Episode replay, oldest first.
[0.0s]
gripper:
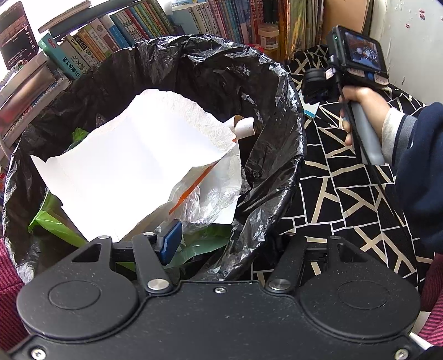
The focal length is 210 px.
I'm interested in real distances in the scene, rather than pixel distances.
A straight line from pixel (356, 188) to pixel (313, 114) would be 7.7 in long.
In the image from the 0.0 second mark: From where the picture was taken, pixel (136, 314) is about 1.9 in away.
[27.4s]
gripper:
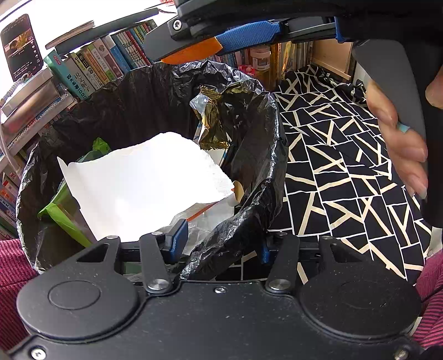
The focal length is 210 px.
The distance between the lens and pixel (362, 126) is 18.2 in.
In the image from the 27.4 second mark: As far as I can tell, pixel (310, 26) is 3.9 in from the camera.
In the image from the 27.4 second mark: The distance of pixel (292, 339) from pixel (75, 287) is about 2.6 in.
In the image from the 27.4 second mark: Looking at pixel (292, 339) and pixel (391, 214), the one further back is pixel (391, 214).
